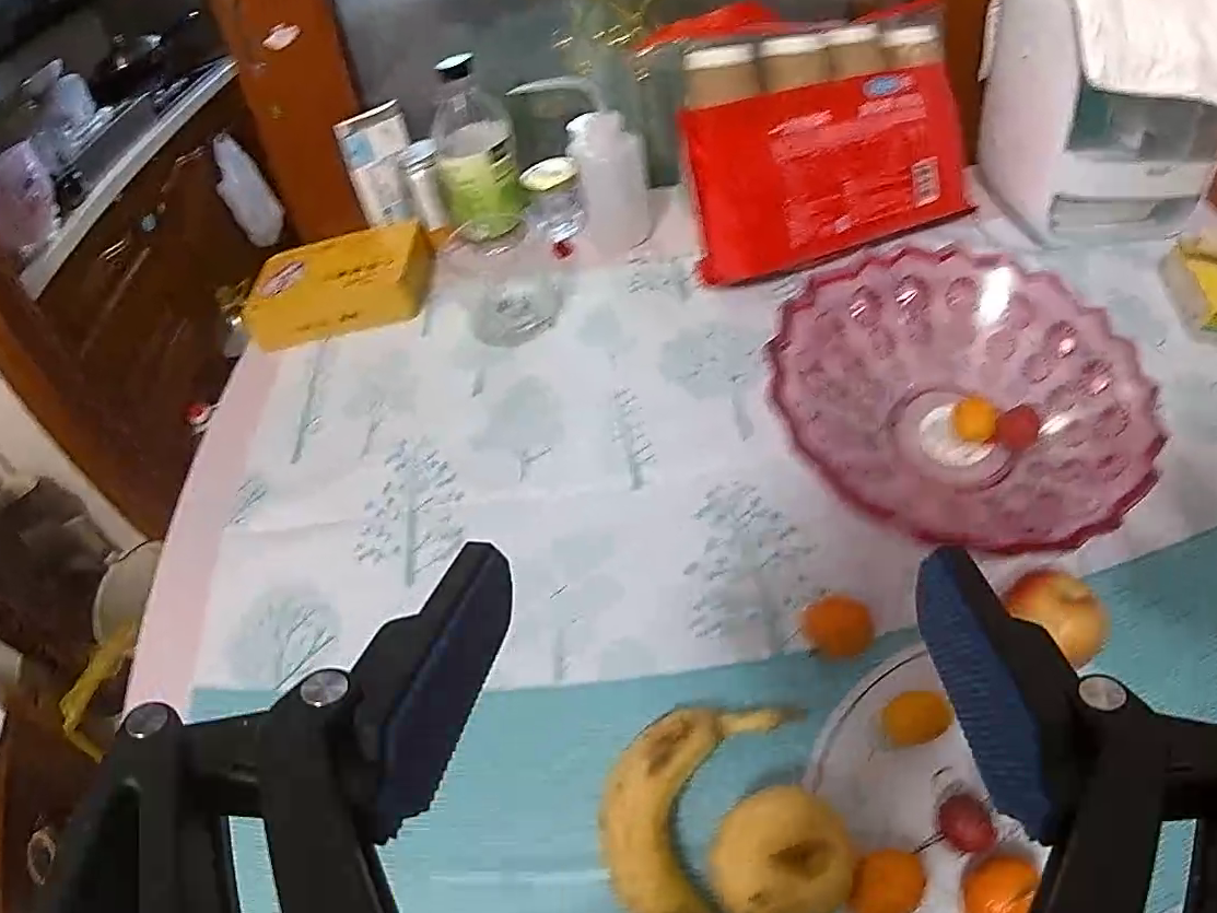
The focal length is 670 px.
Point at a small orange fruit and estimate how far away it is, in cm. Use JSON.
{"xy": [888, 876], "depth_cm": 24.5}
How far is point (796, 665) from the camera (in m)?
0.360
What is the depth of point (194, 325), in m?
1.288
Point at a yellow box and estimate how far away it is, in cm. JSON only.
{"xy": [366, 279], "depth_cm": 56.0}
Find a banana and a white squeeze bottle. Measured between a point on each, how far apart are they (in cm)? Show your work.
Banana: pixel (657, 762), depth ≈ 29.8 cm
White squeeze bottle: pixel (609, 155), depth ≈ 57.3 cm
Difference in the image plane ≈ 39.7 cm
Depth difference = 57.3 - 29.8 = 27.5 cm
Distance = √(difference in the image plane² + depth difference²) = √(39.7² + 27.5²) = 48.3 cm
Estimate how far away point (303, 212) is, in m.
0.690
